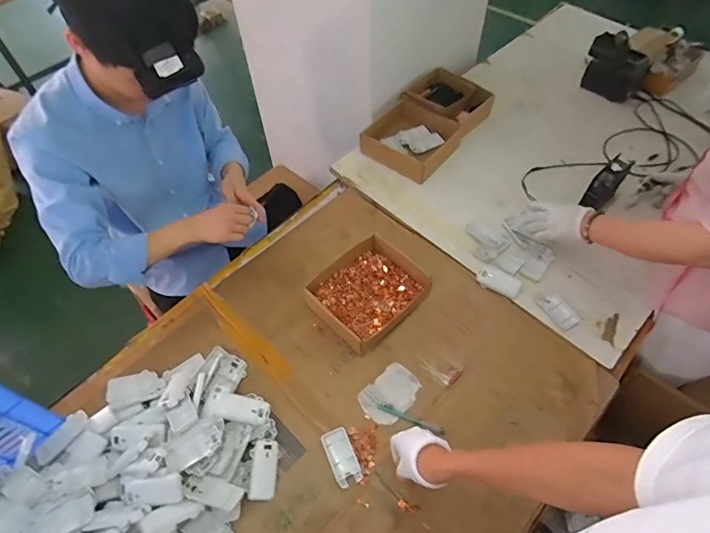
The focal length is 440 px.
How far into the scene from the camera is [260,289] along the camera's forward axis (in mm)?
954

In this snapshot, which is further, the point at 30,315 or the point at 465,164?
the point at 30,315

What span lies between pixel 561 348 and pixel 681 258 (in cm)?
25.5

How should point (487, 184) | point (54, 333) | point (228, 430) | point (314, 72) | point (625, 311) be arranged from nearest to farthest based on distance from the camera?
1. point (228, 430)
2. point (625, 311)
3. point (487, 184)
4. point (314, 72)
5. point (54, 333)

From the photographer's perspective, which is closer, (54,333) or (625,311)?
(625,311)

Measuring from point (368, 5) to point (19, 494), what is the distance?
117.9 centimetres

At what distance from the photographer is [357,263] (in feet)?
3.148

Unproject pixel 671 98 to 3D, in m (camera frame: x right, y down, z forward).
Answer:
(0.818, -0.435, 1.146)

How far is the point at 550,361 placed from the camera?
84.6 centimetres

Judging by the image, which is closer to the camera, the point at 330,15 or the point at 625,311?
the point at 625,311

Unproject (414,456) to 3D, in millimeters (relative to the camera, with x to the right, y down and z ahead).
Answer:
(86, 275, 642)

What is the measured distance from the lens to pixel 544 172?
41.94 inches

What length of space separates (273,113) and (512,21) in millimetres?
1648

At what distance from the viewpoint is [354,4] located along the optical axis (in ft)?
3.506

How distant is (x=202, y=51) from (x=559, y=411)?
2.474 metres

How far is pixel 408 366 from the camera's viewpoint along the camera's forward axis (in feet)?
2.798

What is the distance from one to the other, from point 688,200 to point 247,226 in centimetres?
86.0

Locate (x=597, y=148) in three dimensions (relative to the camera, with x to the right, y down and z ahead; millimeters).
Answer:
(607, -294, 1108)

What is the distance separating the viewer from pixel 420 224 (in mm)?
1023

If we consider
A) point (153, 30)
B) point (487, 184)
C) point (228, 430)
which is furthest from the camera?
point (487, 184)

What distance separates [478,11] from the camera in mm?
1300

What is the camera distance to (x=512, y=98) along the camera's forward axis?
3.901 feet

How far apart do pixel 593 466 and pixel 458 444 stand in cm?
36.1
